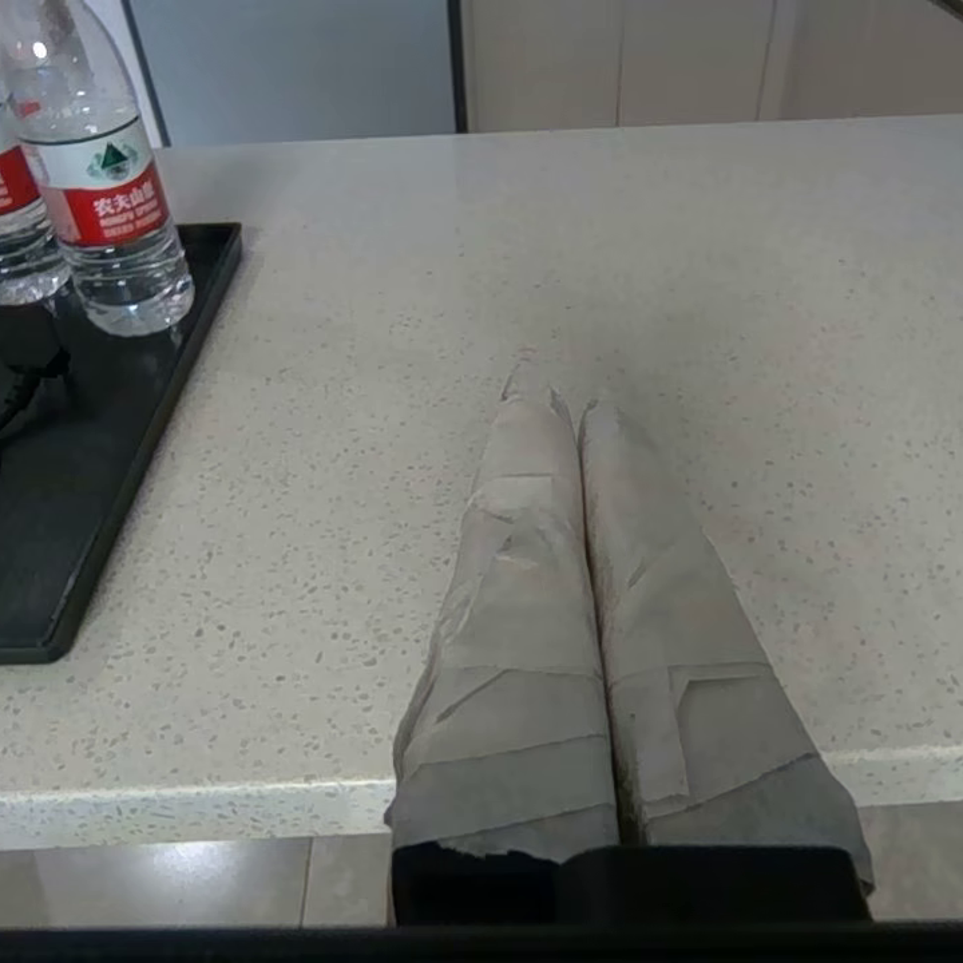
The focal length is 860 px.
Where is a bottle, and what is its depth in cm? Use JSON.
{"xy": [71, 102], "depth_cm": 42.3}
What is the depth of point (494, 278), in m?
0.517
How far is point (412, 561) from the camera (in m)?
0.361
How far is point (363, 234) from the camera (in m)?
0.566
